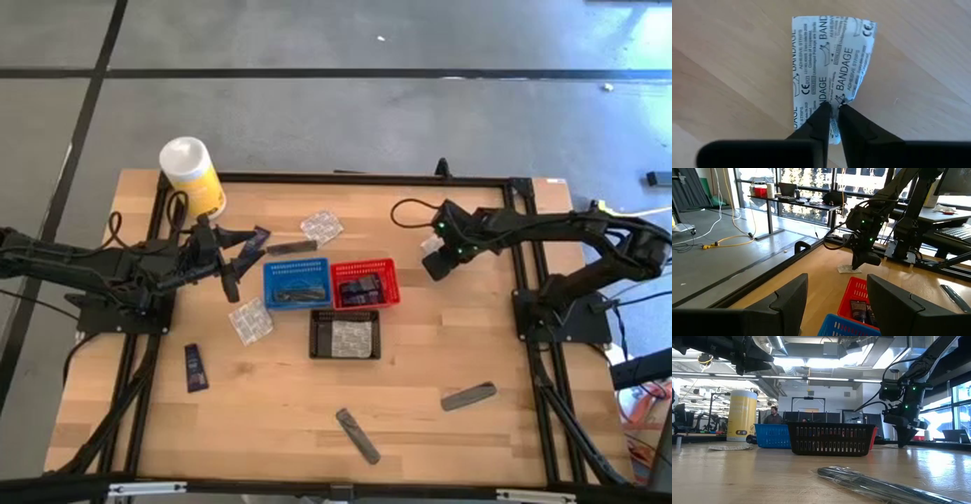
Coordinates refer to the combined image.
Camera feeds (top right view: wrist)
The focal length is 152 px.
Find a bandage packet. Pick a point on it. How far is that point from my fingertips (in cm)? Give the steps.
Where the fingertips would meet: pixel (835, 108), depth ≈ 10.9 cm
Bandage packet: pixel (831, 60), depth ≈ 9.2 cm
Ahead = object depth - fingertip depth = 9.2 - 10.9 = -1.7 cm
Right of the fingertips ≈ -0.4 cm
Down from the fingertips ≈ -3.2 cm
Distance = √(ahead² + right² + down²) = √((-1.7)² + (-0.4)² + (-3.2)²) = 3.6 cm
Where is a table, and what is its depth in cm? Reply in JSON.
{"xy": [728, 70], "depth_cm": 10.2}
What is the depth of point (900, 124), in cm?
10.3
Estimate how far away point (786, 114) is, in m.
0.105
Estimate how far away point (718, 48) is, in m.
0.100
